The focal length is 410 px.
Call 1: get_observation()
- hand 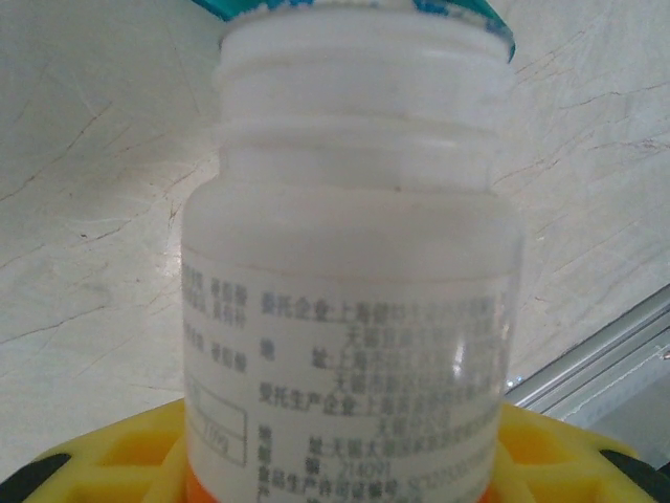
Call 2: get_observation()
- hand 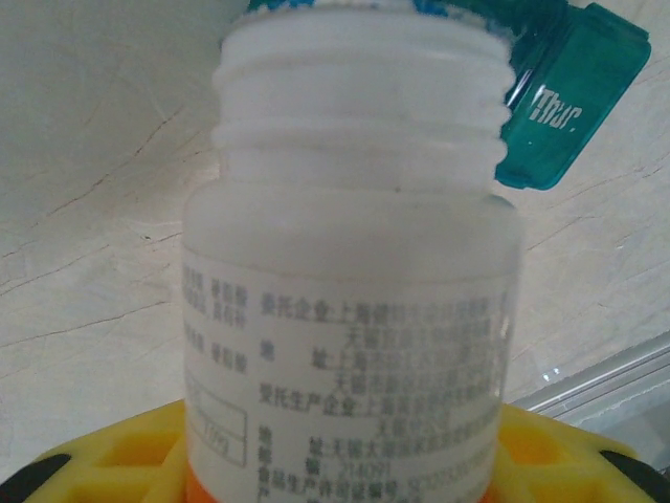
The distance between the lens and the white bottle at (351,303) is 4.9 cm.
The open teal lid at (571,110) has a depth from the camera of 9.5 cm.
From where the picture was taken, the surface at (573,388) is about 29.2 cm away.
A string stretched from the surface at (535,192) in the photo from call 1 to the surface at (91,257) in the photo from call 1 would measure 17.6 cm.
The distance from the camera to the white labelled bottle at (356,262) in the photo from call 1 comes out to 4.7 cm.
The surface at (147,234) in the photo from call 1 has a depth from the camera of 12.3 cm.
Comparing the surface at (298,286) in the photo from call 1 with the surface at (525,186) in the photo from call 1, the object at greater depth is the surface at (525,186) in the photo from call 1.
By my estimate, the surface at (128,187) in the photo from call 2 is 10.1 cm from the camera.
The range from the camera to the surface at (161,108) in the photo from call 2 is 9.1 cm.
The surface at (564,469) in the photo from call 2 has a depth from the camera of 6.1 cm.
